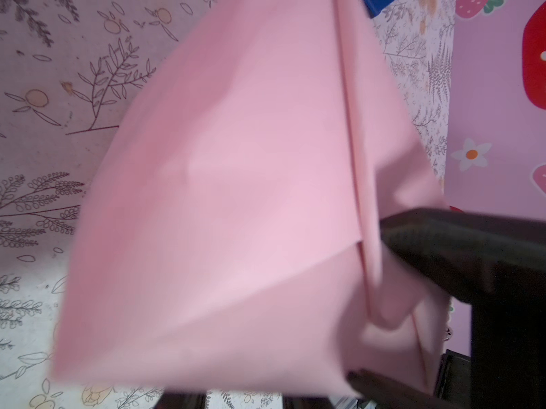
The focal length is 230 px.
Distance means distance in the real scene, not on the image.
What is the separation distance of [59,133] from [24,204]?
39 mm

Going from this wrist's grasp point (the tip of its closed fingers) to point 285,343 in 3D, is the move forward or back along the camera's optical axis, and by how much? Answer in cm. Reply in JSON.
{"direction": "back", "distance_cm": 3.8}

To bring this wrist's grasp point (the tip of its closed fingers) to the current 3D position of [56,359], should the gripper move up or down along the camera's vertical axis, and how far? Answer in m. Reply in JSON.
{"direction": "down", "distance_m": 0.027}

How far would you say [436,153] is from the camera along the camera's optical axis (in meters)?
0.50

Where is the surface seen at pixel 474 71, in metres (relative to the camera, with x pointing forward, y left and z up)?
(0.530, -0.402, 0.250)

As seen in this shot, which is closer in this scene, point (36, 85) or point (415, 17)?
point (36, 85)

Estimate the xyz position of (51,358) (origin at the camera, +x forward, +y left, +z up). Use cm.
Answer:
(11.2, 12.5, -8.2)

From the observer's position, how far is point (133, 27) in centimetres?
13.3

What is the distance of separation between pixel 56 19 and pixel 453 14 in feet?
2.05

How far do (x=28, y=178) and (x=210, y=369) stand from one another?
13.3 cm

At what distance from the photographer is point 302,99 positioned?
4.9cm

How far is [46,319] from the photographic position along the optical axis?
11.0 centimetres

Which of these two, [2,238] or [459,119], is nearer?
[2,238]

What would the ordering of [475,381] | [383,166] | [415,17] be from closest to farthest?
[383,166] < [475,381] < [415,17]

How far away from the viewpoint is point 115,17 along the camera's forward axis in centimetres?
12.7

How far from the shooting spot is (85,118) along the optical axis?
0.12 meters

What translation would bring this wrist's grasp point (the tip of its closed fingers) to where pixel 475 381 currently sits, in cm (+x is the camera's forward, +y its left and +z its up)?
(0.6, -9.1, -1.0)

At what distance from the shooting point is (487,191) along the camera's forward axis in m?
0.55

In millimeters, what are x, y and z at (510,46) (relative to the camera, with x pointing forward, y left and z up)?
(496, -433, 271)

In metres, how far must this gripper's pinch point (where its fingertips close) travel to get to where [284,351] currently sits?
0.05

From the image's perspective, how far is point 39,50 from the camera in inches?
4.13

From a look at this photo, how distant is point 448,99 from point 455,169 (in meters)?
0.15

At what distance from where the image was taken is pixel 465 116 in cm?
55.1

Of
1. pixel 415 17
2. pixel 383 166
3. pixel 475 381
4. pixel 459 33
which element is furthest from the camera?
pixel 459 33

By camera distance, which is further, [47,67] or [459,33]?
[459,33]

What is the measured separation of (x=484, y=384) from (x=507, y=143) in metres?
0.59
